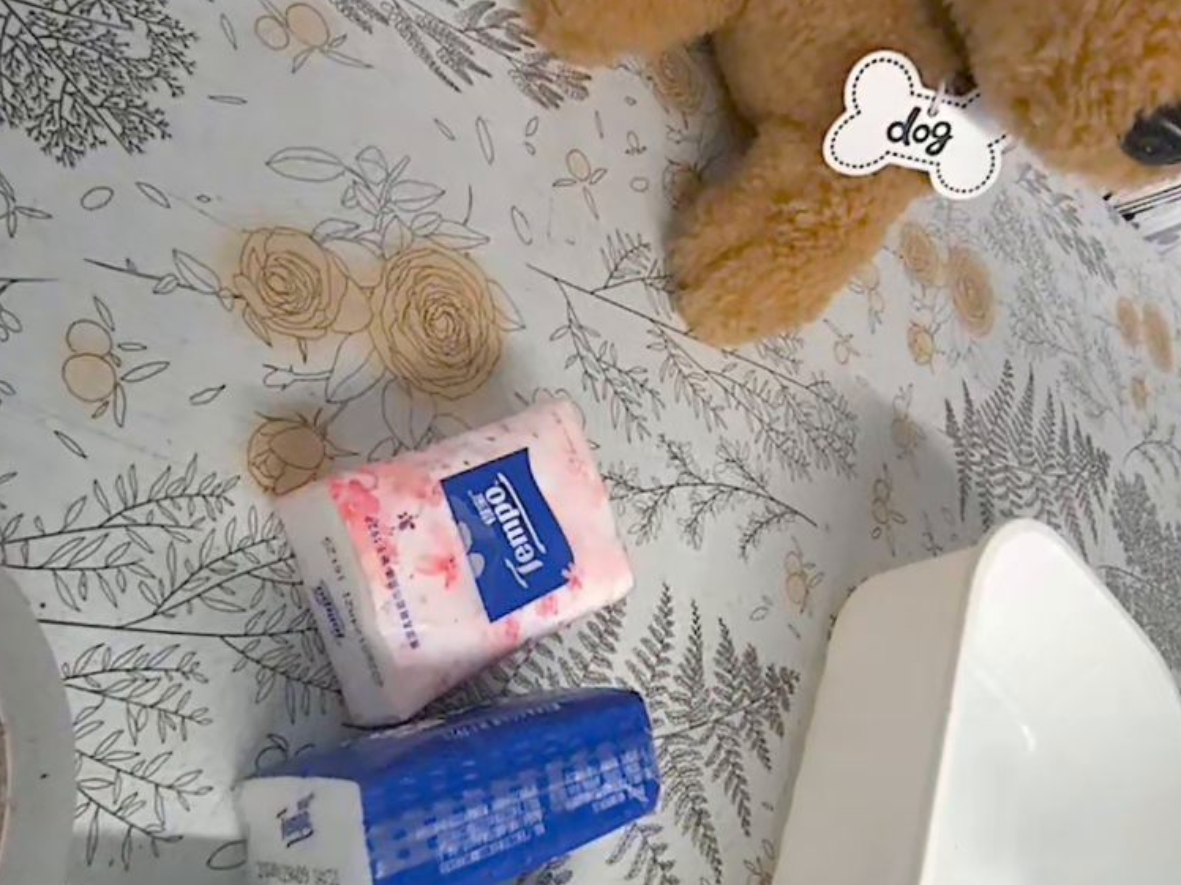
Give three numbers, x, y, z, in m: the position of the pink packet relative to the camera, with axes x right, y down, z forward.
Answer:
-0.038, 0.020, 0.241
